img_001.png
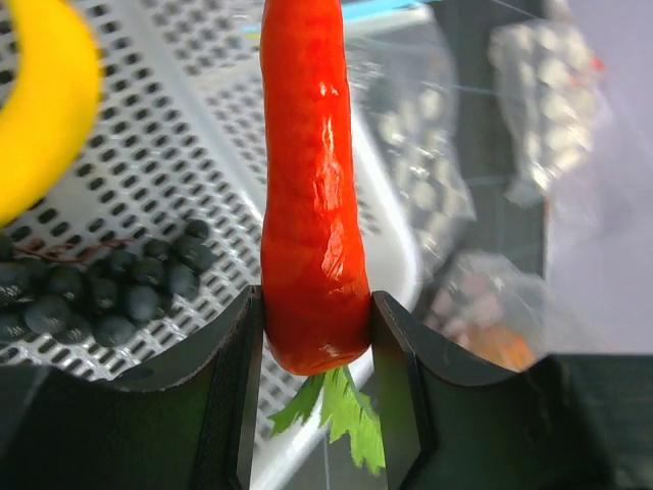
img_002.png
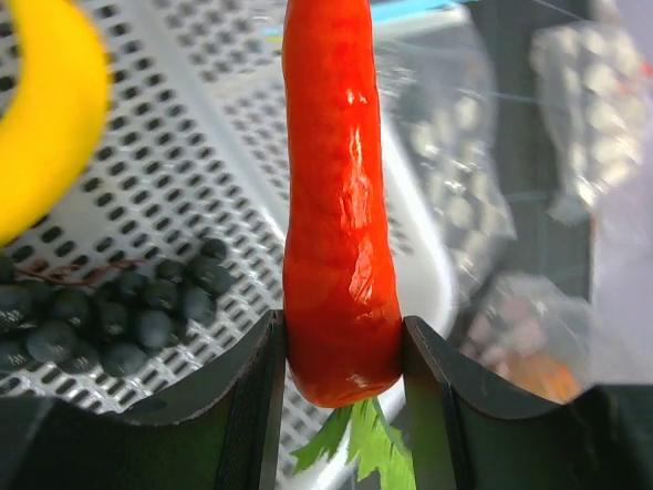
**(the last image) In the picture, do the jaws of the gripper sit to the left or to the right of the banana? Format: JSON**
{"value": "right"}

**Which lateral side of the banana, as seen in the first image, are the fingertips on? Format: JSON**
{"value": "right"}

